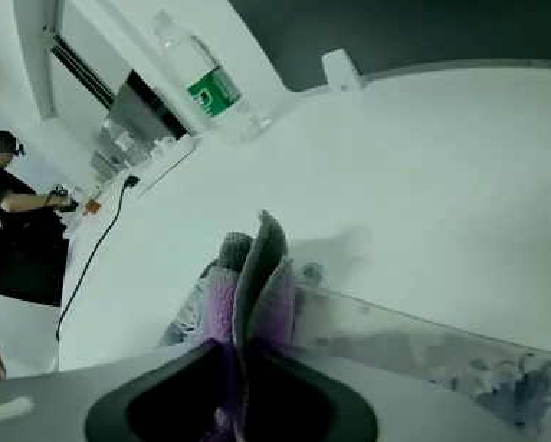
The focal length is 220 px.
Find the distance between the cloth at (x=259, y=285) and the spot at pixel (x=138, y=229). Tell me briefly.
Around 348 mm, point to point.
Which of these is closer to the viewer: the cloth at (x=259, y=285) or the spot at pixel (x=393, y=182)? Tell me briefly.
The nearer one is the cloth at (x=259, y=285).
How far is the spot at pixel (x=74, y=179) to the spot at pixel (x=271, y=310)? Tell me briefly.
About 2771 mm, straight-line.
What's the depth of the spot at pixel (x=177, y=238) in this frame? Tell me briefly.
255 mm, roughly.
Need depth of the spot at pixel (x=271, y=310) from the camera. Tell me briefly.
I'd say 105 mm.
If I drew a straight line from the spot at pixel (x=321, y=174) to the spot at pixel (x=177, y=238), how long would it be? Tell me briefly.
Roughly 186 mm in a straight line.
